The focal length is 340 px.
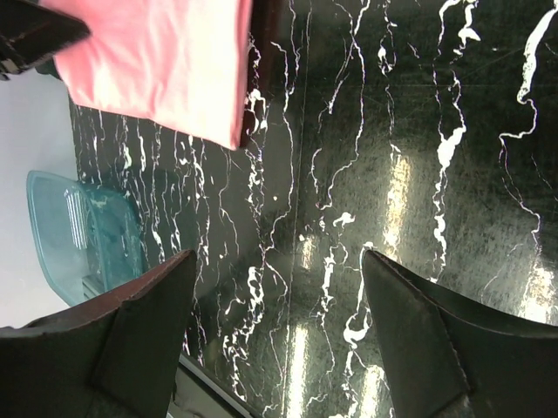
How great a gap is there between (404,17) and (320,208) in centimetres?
16.0

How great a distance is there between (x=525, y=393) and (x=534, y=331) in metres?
0.013

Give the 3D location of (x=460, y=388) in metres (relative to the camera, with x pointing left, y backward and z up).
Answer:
(-0.037, -0.070, -0.036)

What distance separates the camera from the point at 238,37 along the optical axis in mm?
307

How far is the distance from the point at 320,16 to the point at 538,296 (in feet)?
0.840

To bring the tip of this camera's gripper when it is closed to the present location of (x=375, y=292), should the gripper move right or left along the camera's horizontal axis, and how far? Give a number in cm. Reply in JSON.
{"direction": "right", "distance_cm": 3.8}

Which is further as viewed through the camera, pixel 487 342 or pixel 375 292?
pixel 375 292

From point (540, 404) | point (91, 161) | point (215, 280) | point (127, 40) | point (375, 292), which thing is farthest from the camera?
point (91, 161)

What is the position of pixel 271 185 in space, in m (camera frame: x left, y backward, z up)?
(0.011, -0.346, 0.027)

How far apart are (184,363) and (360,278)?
15.29 inches

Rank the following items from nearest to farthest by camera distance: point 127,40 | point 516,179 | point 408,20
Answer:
point 516,179
point 408,20
point 127,40

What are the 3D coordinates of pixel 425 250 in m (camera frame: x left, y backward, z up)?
(-0.106, -0.254, -0.028)

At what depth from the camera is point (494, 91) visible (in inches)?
8.13

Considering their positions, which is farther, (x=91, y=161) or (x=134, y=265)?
(x=91, y=161)

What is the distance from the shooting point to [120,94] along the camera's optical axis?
35.9 centimetres

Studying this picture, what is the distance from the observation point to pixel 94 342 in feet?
0.227

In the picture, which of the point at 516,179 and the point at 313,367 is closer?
the point at 516,179

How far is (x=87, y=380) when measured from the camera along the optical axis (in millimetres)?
67

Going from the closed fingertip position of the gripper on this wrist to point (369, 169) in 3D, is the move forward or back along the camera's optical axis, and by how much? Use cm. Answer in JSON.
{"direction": "forward", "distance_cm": 12.2}

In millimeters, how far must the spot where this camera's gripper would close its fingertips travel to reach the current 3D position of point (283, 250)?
203

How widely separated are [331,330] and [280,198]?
13.8 centimetres

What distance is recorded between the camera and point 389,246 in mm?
272

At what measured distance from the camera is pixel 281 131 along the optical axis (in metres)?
0.325

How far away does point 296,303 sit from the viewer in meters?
0.354

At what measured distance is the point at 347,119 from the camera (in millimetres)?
276

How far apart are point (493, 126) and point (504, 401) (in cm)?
19.7

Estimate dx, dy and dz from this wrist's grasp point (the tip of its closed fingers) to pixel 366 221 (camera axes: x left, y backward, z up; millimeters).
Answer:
(-71, -133, 12)
